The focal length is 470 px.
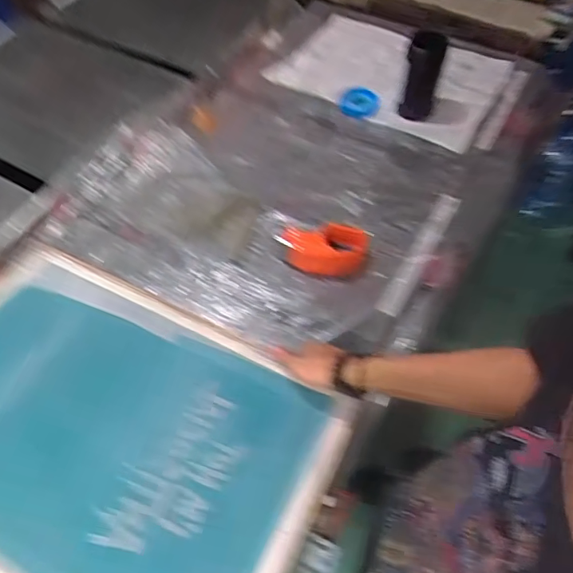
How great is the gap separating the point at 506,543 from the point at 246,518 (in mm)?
415

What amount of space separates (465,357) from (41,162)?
1149 mm

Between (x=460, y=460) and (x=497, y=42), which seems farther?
(x=497, y=42)

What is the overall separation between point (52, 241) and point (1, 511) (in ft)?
1.62

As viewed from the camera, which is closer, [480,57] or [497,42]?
[480,57]

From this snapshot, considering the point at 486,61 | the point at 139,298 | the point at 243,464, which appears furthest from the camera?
the point at 486,61

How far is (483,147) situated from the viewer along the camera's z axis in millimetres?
1073

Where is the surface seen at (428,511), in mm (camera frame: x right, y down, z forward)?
(124, 198, 414)

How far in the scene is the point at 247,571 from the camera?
23.55 inches

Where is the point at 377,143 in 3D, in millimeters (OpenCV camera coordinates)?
(210, -332, 1094)

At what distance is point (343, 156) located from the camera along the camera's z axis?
1.07m

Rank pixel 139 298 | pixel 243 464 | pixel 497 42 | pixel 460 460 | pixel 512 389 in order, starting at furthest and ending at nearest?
1. pixel 497 42
2. pixel 139 298
3. pixel 243 464
4. pixel 512 389
5. pixel 460 460

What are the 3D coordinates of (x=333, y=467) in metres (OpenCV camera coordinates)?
(0.066, 0.256, 0.669)

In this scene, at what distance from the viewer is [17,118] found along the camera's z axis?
45.61 inches

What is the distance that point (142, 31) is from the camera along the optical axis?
4.449ft

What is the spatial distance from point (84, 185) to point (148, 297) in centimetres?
34.8

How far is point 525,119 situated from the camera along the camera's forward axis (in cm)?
114.5

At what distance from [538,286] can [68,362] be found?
184.9 cm

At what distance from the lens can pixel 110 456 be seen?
0.76 m

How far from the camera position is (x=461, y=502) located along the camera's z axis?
0.37 meters

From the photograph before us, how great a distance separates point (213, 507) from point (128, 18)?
4.313ft

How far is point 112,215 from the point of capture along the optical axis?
3.298 feet

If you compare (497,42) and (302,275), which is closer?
(302,275)
